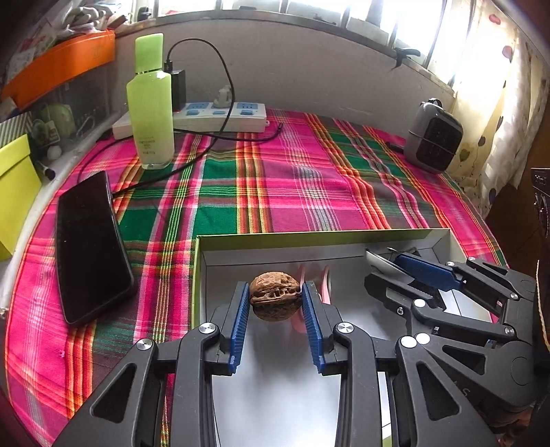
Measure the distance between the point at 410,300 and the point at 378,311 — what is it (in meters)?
0.044

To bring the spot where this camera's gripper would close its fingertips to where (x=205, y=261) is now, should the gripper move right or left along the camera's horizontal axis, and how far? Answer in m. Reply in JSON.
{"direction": "left", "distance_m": 0.048}

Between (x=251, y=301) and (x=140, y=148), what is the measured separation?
0.201 m

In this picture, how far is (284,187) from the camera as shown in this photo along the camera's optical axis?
0.709ft

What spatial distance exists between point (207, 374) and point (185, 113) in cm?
32.7

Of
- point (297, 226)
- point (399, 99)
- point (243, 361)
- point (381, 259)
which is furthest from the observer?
point (399, 99)

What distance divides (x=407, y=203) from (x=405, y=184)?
0.180ft

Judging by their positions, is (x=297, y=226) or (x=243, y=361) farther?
(x=297, y=226)

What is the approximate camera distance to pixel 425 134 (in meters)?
0.276

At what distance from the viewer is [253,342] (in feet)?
0.394

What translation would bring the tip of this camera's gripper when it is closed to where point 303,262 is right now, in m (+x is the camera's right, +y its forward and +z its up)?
(0.022, 0.029, 0.013)

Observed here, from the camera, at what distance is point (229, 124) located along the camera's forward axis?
0.273m

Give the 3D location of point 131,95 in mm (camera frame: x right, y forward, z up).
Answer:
(-140, 138, 135)

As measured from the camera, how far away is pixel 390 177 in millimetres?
271

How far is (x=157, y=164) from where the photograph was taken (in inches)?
8.16

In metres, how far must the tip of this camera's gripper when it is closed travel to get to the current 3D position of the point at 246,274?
0.027

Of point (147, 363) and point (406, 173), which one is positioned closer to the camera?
point (147, 363)

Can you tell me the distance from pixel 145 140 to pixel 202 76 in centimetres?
29.4

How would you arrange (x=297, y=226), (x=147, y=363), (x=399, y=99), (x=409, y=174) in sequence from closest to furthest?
(x=147, y=363) < (x=297, y=226) < (x=409, y=174) < (x=399, y=99)

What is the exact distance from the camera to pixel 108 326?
0.105m

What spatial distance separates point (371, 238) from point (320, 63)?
436 mm

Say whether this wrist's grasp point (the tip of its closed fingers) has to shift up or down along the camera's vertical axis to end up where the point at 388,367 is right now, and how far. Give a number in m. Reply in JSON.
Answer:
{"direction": "down", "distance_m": 0.017}

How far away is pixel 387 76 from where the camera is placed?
1.218ft

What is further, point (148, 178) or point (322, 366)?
point (148, 178)

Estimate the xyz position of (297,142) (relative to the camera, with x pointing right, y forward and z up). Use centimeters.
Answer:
(3.3, 28.9, 13.3)

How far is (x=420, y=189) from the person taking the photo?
10.94 inches

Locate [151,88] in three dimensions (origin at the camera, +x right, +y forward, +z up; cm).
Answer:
(-11.9, 14.3, 14.0)
